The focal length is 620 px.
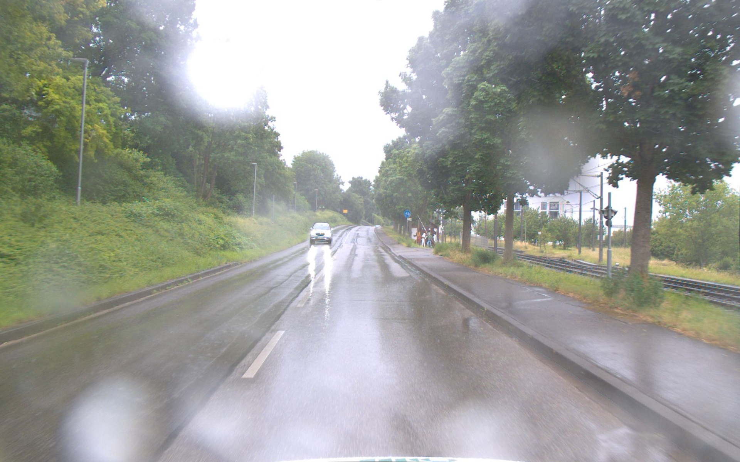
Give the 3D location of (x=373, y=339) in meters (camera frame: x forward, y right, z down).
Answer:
(8.78, -0.03, 1.51)

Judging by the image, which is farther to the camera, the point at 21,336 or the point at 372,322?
the point at 372,322

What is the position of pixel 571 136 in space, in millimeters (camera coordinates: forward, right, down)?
(13531, 4246, -1872)

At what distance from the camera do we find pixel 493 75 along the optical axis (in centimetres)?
1177

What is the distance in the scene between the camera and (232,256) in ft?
80.6

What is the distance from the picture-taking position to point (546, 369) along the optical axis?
7.00 m

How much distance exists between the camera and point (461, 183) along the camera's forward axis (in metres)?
30.0

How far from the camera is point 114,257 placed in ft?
49.7

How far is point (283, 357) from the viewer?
7345mm

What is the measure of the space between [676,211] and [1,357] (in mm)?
70151

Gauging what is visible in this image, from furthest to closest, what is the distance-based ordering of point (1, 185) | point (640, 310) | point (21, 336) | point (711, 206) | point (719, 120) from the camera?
1. point (711, 206)
2. point (1, 185)
3. point (719, 120)
4. point (640, 310)
5. point (21, 336)

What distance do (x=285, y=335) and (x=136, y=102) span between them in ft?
92.2

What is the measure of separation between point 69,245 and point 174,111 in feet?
71.9

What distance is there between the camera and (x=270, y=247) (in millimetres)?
35901

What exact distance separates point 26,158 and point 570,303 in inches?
836

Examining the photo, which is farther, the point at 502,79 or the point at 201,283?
the point at 201,283

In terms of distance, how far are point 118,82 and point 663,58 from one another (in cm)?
3767

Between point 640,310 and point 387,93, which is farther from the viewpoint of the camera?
point 387,93

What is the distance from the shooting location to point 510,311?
35.6 feet

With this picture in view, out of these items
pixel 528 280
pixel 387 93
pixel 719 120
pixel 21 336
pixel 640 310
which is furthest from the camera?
pixel 387 93

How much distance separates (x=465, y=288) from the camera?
15.2 metres

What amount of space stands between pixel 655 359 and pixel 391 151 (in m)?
72.6

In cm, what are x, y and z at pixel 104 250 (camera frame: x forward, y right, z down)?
(1546, -675, 54)
